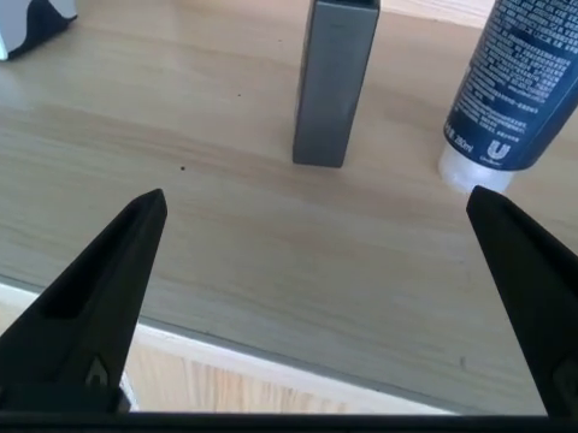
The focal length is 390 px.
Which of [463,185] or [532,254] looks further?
[463,185]

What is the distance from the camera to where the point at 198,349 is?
172 millimetres

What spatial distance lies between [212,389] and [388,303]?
10.1cm

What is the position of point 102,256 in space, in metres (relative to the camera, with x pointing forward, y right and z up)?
(0.088, -0.042, -0.009)

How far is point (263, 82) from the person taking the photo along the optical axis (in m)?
0.337

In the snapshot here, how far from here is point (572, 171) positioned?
0.287m

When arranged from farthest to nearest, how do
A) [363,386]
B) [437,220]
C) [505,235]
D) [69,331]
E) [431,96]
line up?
[431,96], [437,220], [363,386], [505,235], [69,331]

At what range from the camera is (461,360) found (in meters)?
0.171

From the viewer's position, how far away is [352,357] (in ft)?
0.551

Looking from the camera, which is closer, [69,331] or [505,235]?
[69,331]

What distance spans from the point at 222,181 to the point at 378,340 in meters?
0.130

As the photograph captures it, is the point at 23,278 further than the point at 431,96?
No

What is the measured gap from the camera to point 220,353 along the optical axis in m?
0.169

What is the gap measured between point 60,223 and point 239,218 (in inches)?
3.68

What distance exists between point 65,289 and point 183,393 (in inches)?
6.29

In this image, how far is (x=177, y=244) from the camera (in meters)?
0.203

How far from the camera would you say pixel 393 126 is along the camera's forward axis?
0.306 metres

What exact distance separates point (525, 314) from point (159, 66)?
337 mm

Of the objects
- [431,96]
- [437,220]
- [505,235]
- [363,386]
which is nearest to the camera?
[505,235]

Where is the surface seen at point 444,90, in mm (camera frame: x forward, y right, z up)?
(359, 144, 116)

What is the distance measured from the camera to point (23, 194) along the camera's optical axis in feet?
0.716

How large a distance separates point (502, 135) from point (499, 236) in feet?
0.445

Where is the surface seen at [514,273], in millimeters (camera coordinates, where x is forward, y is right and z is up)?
(96, 56, -14)
